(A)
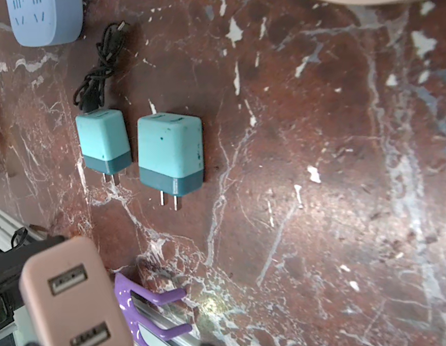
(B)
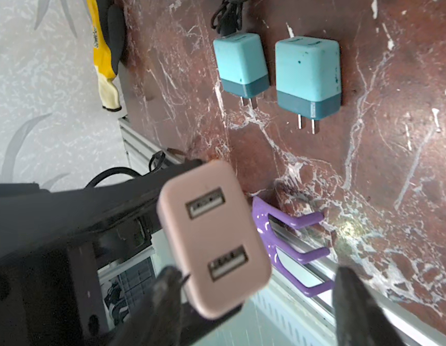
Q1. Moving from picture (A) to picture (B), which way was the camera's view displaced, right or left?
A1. left

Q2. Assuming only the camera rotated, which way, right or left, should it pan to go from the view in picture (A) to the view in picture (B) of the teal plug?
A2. left

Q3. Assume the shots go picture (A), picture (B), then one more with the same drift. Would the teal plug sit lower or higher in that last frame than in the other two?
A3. higher

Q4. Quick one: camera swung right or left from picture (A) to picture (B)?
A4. left

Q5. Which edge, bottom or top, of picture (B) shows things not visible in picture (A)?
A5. bottom

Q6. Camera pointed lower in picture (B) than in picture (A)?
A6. yes

